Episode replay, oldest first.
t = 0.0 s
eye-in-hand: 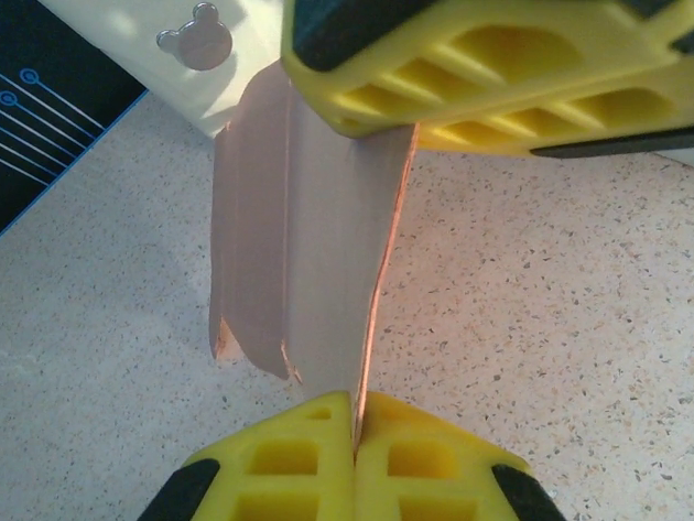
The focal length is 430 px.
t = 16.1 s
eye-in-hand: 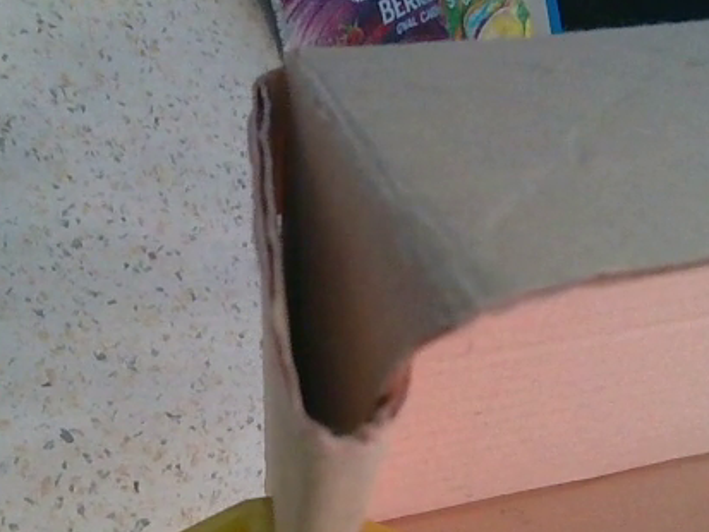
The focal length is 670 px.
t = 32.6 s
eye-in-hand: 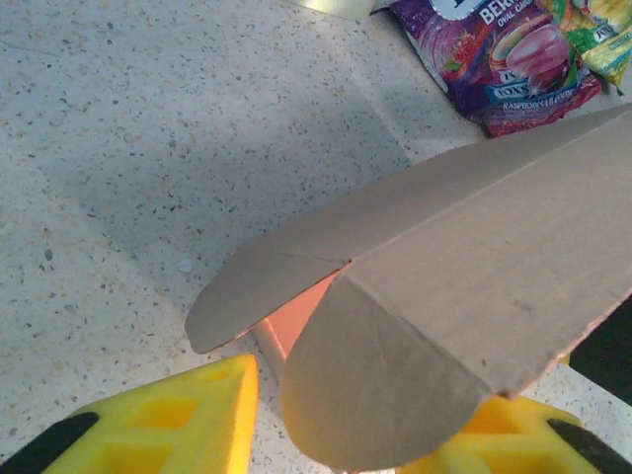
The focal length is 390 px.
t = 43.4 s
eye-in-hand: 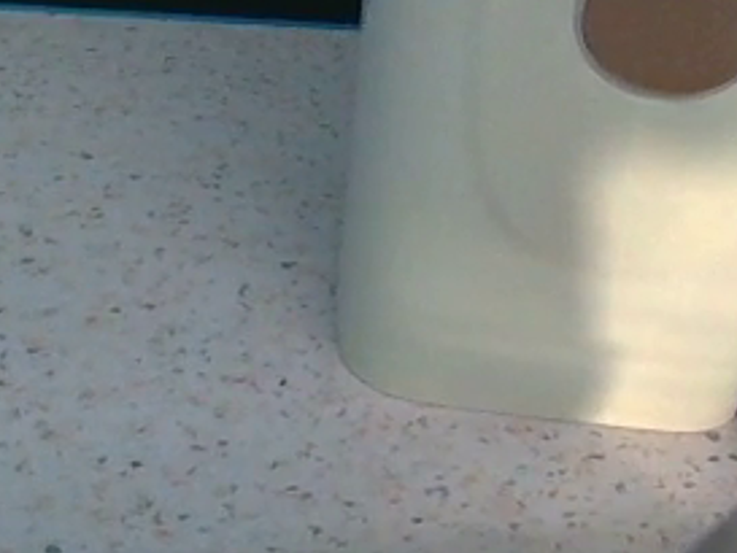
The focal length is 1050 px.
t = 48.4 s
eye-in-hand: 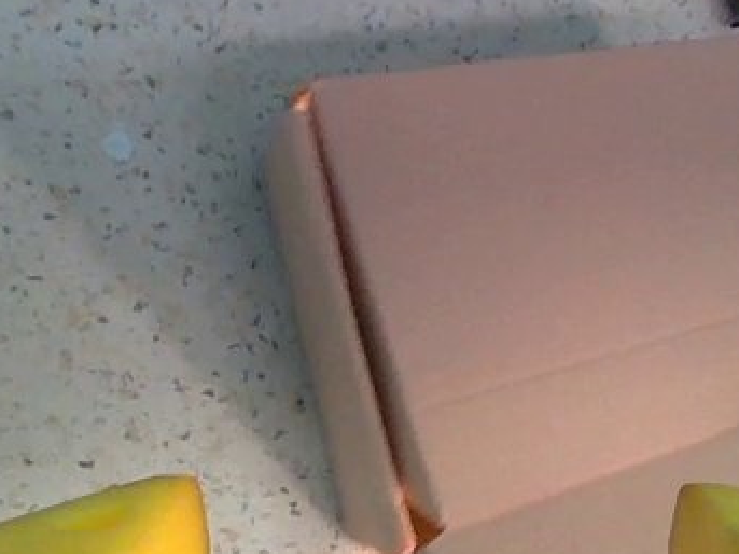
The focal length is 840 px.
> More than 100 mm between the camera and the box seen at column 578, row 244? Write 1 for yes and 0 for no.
1
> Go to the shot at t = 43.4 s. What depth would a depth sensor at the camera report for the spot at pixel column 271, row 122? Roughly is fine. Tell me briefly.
394 mm.
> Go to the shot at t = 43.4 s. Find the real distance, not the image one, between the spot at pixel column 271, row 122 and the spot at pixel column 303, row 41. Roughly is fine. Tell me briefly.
That's roughly 72 mm.
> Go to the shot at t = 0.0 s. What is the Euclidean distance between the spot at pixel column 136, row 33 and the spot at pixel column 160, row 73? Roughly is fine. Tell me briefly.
About 31 mm.
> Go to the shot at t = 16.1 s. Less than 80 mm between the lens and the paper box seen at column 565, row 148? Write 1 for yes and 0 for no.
1
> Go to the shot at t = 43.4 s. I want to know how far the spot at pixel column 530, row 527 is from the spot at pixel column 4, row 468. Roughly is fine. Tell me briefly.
120 mm or so.
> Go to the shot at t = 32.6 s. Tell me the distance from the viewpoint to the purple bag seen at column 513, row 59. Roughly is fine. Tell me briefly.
The purple bag seen at column 513, row 59 sits about 283 mm away.
